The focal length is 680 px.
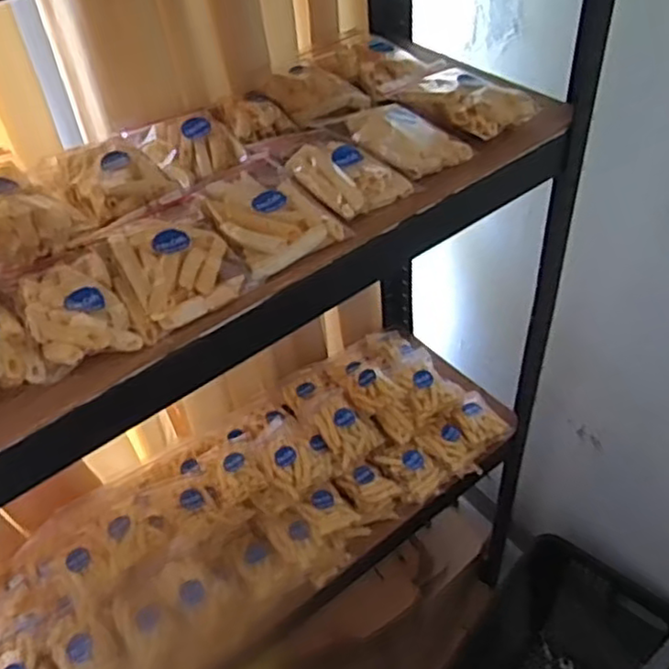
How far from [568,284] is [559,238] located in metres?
0.295

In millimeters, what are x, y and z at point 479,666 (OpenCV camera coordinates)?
(284, 649, 1319)

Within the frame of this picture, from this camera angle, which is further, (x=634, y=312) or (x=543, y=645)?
(x=543, y=645)

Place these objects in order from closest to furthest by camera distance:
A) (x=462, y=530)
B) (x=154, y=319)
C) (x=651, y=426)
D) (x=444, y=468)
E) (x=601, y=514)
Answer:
1. (x=154, y=319)
2. (x=444, y=468)
3. (x=651, y=426)
4. (x=601, y=514)
5. (x=462, y=530)

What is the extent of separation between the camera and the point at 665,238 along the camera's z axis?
85.5 cm

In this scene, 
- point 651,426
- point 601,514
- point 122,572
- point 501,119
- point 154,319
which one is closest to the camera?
point 154,319

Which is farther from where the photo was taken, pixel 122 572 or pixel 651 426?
pixel 651 426

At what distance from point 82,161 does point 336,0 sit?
14.58 inches

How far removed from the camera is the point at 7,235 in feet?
1.752

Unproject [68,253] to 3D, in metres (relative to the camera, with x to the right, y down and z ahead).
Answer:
(-0.224, -0.068, 0.569)

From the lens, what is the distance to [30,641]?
755mm

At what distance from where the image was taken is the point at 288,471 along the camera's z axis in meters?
0.884

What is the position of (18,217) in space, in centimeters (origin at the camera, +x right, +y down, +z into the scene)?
(-25.3, -9.4, 54.2)

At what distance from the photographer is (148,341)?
1.609ft

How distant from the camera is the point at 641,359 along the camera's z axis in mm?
1001

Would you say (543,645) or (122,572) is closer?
(122,572)

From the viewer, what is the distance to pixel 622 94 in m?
0.834

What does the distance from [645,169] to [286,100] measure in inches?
18.11

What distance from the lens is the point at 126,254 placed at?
0.532 metres

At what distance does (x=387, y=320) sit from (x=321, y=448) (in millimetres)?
324

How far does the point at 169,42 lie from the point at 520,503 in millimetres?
1105

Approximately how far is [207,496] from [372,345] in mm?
374

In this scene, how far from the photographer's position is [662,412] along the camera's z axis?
1015 mm
